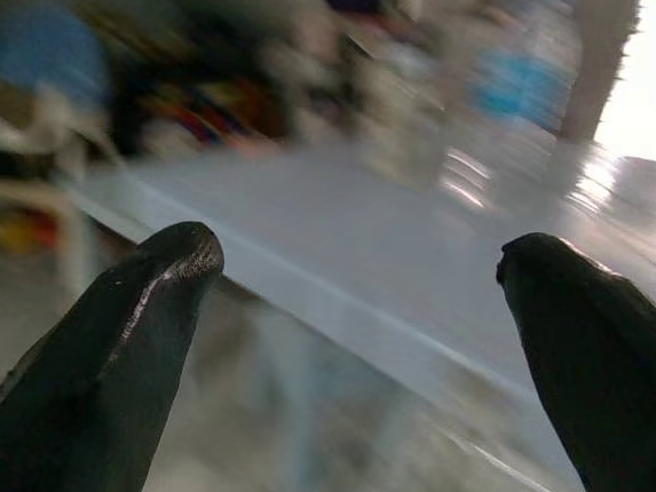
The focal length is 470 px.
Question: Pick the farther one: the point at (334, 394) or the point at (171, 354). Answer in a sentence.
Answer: Of the point at (334, 394) and the point at (171, 354), the one sitting further away is the point at (334, 394).

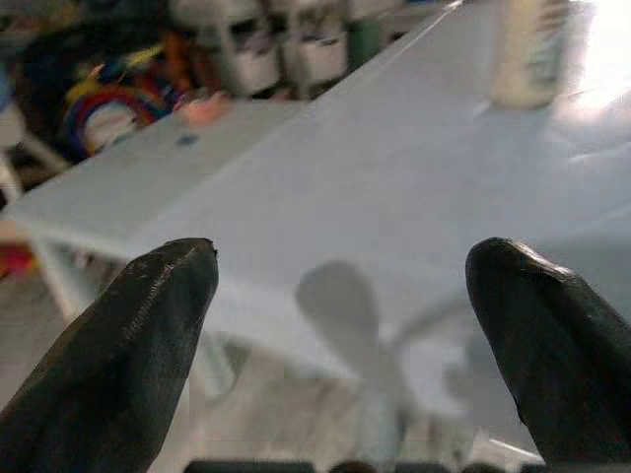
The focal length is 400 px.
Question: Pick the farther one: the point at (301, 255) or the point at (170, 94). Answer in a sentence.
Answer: Of the point at (301, 255) and the point at (170, 94), the one sitting further away is the point at (170, 94).

